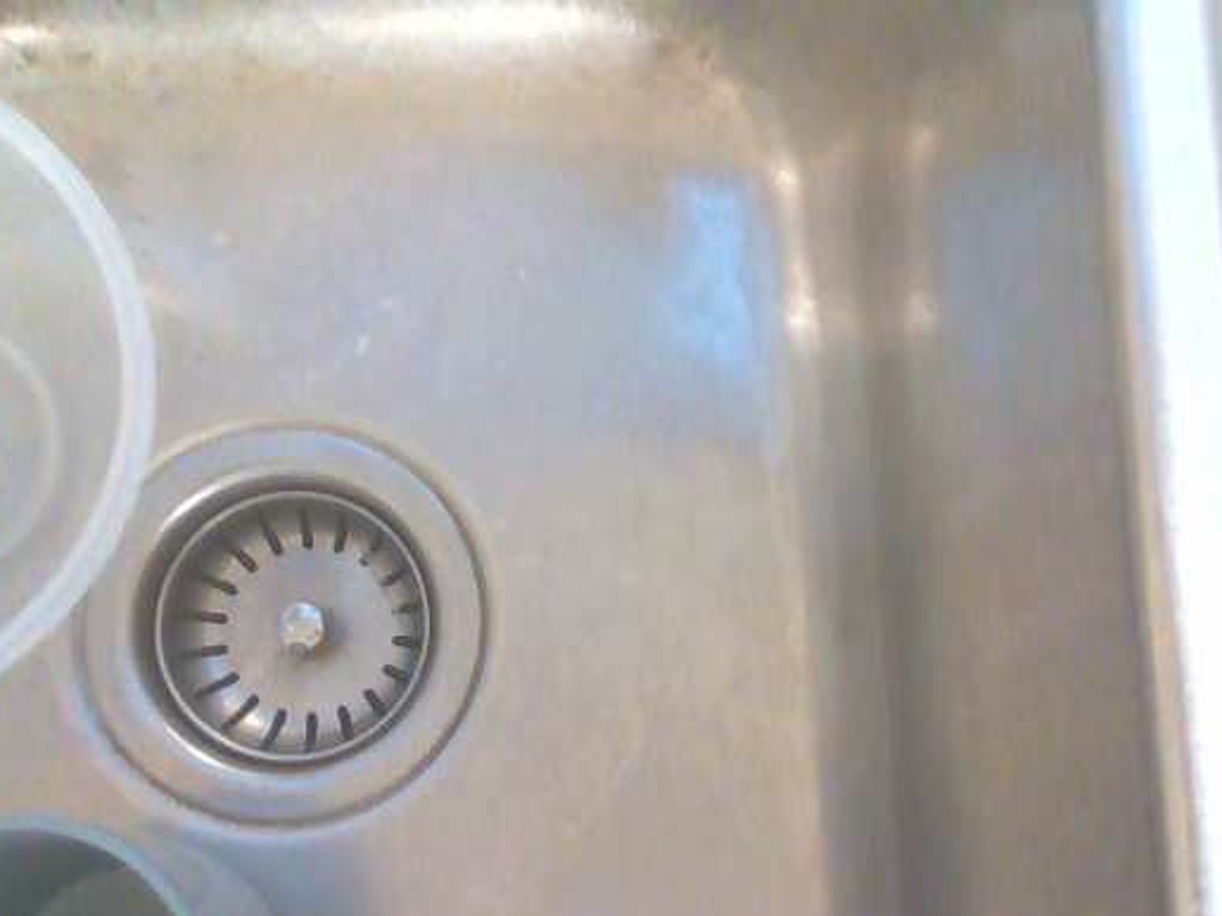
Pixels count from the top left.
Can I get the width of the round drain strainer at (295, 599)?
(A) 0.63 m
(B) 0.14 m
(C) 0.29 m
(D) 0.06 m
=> D
